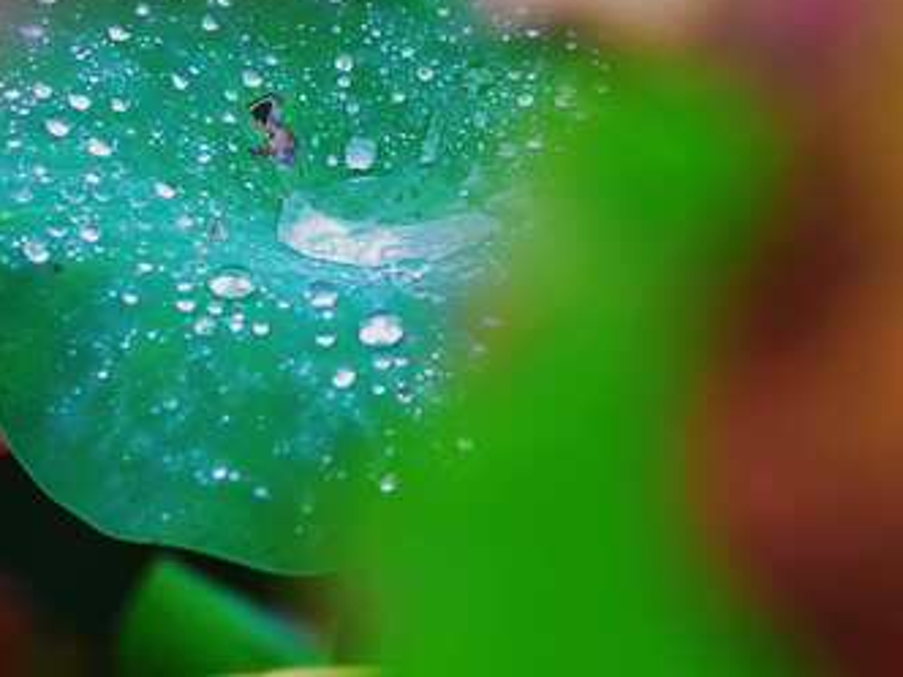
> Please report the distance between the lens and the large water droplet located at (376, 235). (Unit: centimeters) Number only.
43.4
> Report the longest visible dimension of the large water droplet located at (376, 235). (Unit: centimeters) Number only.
2.9
